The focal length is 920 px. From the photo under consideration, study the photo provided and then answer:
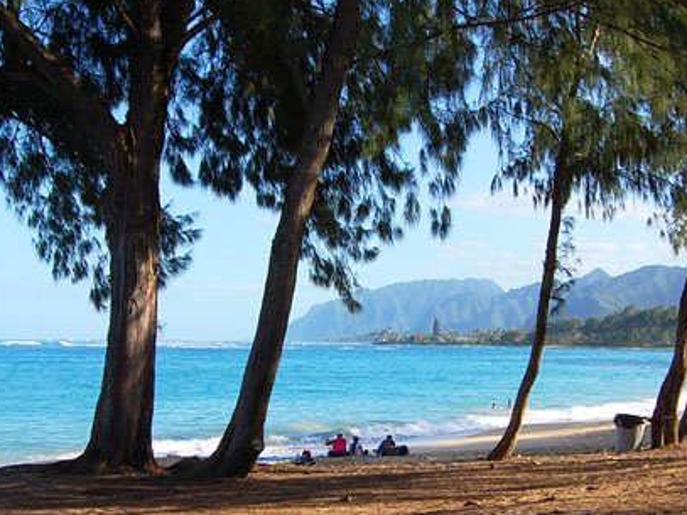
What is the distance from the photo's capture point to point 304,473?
9.98 m

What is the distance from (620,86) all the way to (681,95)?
888 millimetres

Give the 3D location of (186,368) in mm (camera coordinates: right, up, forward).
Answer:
(-11273, -8056, 65990)

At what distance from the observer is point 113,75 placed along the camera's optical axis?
10753mm

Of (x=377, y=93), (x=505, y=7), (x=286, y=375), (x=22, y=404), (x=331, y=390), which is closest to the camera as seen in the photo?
(x=505, y=7)

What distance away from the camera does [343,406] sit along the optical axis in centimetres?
3772

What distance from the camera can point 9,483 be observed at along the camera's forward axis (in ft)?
28.7

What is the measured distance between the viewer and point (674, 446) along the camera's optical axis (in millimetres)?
11414

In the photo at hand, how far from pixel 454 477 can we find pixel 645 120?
4381 millimetres

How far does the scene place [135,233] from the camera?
9528mm

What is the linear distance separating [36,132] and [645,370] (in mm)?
69502

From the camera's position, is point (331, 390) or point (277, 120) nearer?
point (277, 120)

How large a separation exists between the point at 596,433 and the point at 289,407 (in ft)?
52.4

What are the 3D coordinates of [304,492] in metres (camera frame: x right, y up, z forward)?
(-0.34, -2.06, 7.93)

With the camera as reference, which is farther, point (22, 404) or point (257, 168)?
point (22, 404)

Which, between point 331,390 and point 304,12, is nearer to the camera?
point 304,12

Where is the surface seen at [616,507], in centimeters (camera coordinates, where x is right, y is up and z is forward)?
(170, -155, 556)

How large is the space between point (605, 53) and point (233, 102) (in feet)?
14.7

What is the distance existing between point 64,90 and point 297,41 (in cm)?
242

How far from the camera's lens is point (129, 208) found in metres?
9.60

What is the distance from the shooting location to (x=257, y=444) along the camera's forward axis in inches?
361

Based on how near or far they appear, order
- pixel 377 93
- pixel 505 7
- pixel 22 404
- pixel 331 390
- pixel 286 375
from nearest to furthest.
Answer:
pixel 505 7 < pixel 377 93 < pixel 22 404 < pixel 331 390 < pixel 286 375

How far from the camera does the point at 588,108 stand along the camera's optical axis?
10.1 m
